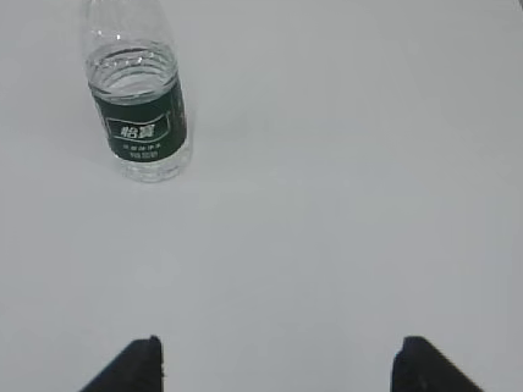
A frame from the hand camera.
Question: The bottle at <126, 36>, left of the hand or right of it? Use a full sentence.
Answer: To reach the bottle at <126, 36>, the hand has to go left.

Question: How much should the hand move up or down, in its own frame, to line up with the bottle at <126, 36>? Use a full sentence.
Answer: The gripper's vertical error to the bottle at <126, 36>, expressed in its own frame, is 0.032 m up.

